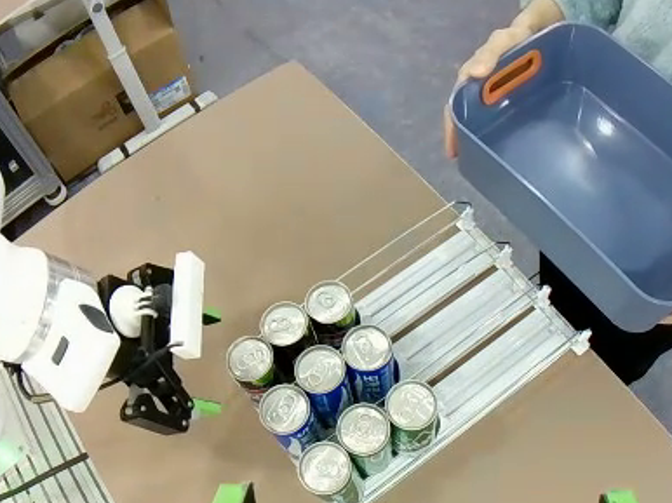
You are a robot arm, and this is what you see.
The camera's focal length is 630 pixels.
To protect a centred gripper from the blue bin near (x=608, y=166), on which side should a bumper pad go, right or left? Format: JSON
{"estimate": "right"}

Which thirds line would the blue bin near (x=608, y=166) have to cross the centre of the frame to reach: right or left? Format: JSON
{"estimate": "left"}

